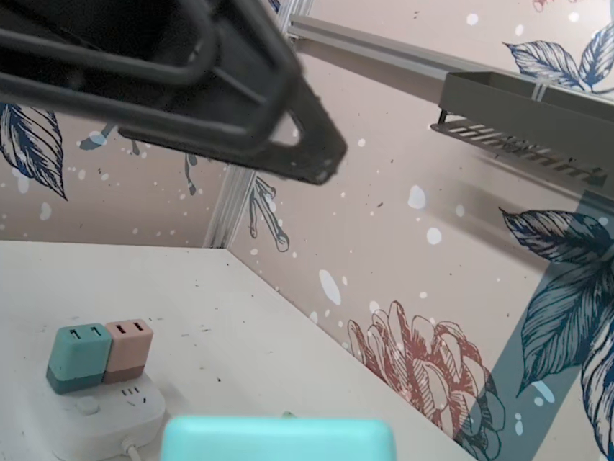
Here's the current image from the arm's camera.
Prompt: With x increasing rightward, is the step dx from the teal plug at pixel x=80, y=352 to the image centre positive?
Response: yes

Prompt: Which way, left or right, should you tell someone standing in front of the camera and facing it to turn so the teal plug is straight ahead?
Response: right

